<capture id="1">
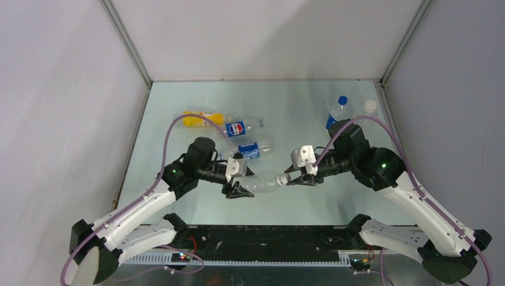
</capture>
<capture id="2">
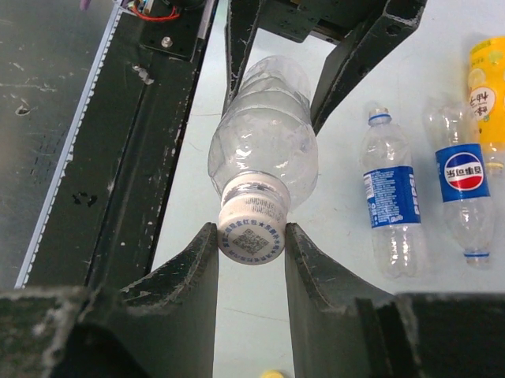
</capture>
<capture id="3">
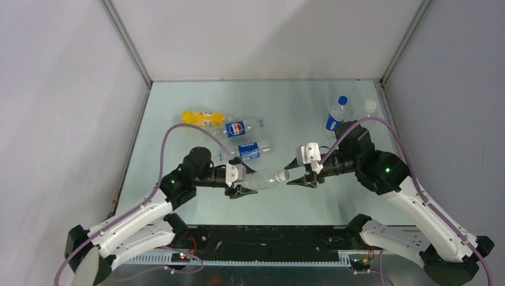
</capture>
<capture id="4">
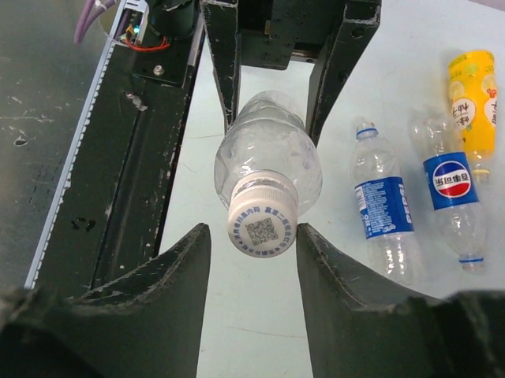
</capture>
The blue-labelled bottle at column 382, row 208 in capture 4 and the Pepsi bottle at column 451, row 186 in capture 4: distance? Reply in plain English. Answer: Close to 122 mm.
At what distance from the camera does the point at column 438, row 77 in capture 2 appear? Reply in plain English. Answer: 557 mm or so.
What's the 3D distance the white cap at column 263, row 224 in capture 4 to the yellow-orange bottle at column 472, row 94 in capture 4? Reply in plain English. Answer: Around 543 mm.
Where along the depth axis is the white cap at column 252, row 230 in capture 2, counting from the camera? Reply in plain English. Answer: Its depth is about 139 mm.
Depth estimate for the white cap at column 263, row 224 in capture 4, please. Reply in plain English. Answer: 135 mm or so.
